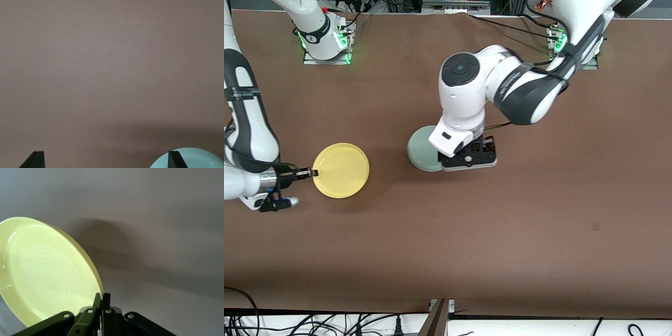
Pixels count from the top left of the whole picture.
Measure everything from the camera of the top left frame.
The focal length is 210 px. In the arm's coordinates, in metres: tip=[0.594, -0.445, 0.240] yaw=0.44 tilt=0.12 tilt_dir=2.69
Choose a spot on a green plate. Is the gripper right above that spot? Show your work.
Green plate: at (215, 166)
Going straight down, the gripper lands at: (123, 108)
Offset right in the image ≈ 0.164 m
Offset up in the image ≈ -0.103 m
Image right, in the arm's axes = (cos(yaw), sin(yaw)) = (cos(0.44), sin(0.44)) = (0.905, 0.426)
Image up, in the arm's axes = (-sin(yaw), cos(yaw)) = (-0.426, 0.905)
Move = offset right × image right + offset up × image up = 0.164 × (0.905, 0.426) + (-0.103) × (-0.426, 0.905) = (0.192, -0.023) m
New position = tip + move = (0.594, -0.445) + (0.192, -0.023) = (0.786, -0.468) m
Length of the move = √(0.192² + (-0.023)²) = 0.193 m
Lined up (within 0.02 m)? 0.193 ≥ 0.02, so no
